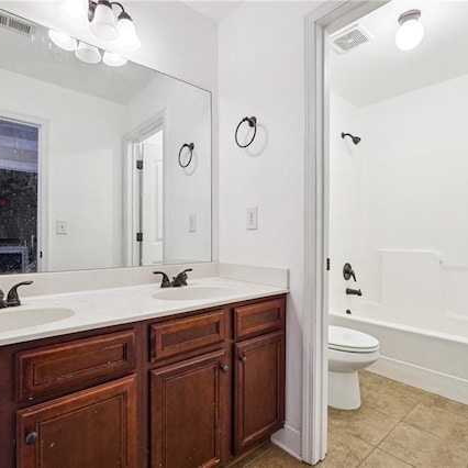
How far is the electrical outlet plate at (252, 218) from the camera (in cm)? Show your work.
Edges: (252, 207), (252, 230)
Physical size: about 13.7 cm
Apparent size = 230 - 207 = 23 px
Focal length: about 310 px
Distance = focal length * physical size / apparent size = 310 * 13.7 / 23 = 184.7 cm
